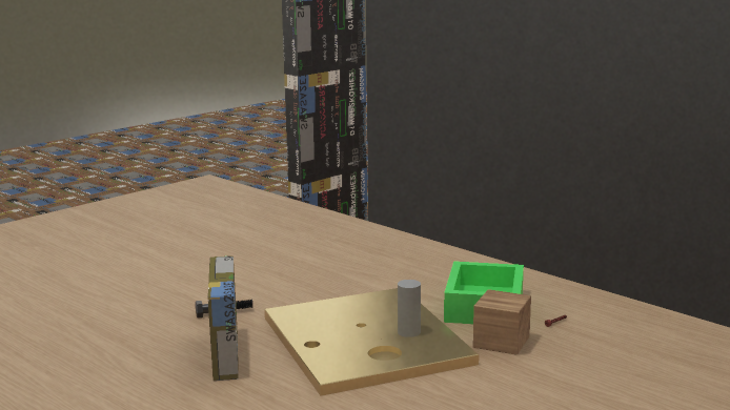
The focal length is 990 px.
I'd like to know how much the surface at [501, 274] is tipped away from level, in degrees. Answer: 90 degrees
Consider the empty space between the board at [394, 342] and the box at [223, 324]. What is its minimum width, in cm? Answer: 3 cm
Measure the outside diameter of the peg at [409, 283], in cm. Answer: 2 cm
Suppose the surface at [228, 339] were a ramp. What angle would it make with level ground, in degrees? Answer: 90 degrees
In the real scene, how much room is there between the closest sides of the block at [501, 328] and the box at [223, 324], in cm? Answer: 18 cm
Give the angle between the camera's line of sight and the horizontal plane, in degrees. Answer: 17 degrees
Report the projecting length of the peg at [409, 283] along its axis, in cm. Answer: 4 cm
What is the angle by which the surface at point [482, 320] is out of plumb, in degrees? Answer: 0 degrees
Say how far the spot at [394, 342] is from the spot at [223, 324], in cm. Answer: 13 cm
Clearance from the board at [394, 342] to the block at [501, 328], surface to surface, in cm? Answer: 1 cm
